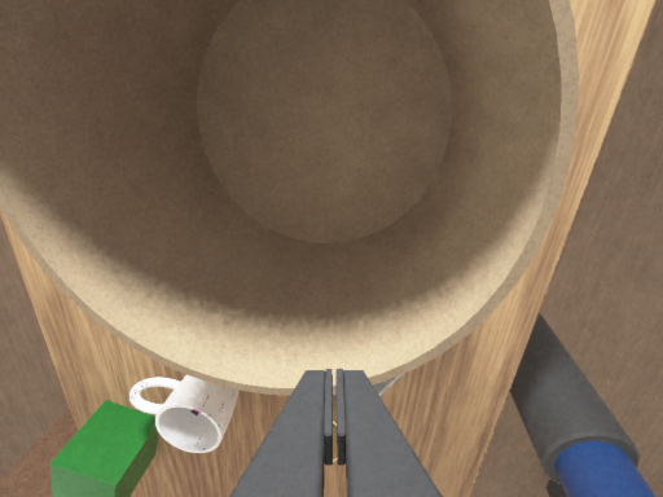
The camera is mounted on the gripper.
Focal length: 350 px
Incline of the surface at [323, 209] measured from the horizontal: 0 degrees
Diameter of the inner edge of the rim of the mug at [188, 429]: 63 millimeters
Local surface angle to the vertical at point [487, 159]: 0 degrees
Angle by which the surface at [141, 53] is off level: 90 degrees
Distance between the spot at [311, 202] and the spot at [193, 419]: 290 millimeters
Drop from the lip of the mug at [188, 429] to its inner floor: 55 millimeters
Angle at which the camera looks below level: 64 degrees
